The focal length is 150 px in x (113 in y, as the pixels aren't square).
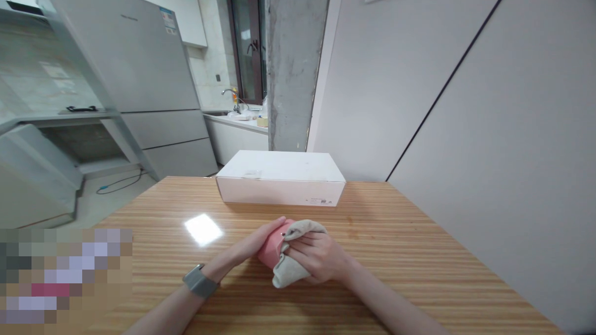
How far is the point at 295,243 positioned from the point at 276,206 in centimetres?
21.0

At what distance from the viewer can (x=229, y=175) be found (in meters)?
0.402

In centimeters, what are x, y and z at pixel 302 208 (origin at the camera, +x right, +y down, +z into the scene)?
(1.4, 16.1, 47.1)

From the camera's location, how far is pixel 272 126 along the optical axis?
80.5 centimetres

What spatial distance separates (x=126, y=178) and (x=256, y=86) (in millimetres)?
2112

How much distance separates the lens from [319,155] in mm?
569

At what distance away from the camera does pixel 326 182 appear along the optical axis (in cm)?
41.3

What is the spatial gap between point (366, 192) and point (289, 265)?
1.402 feet

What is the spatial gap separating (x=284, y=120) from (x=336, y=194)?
0.528 meters

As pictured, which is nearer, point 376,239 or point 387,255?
point 387,255

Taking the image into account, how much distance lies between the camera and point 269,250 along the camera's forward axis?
0.253 m

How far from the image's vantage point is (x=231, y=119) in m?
1.194

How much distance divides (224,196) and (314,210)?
273mm

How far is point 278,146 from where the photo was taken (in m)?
0.860

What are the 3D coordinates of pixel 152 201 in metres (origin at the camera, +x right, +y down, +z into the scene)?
(-0.439, 0.137, 0.434)

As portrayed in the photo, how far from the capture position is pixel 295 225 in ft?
0.865

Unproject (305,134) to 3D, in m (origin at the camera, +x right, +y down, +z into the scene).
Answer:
(0.035, -0.197, 0.699)

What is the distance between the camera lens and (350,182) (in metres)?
0.628

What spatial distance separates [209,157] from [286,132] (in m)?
1.223
